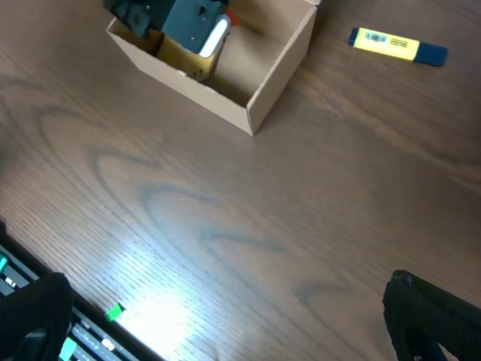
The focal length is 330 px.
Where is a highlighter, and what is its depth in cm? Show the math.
Pixel: (419, 51)
Edges: (351, 35), (446, 58)
Size in the image = sqrt((446 - 351)^2 + (58 - 35)^2) = 98 px
True size: about 11.6 cm
Distance from the camera = focal length * true size / size in the image = 330 * 11.6 / 98 = 39.1 cm
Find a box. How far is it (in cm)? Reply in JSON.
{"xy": [263, 54], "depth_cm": 43.9}
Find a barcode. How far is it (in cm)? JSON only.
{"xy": [379, 38], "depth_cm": 40.9}
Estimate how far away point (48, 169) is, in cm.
46.2
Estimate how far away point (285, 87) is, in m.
0.431
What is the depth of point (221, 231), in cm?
41.6
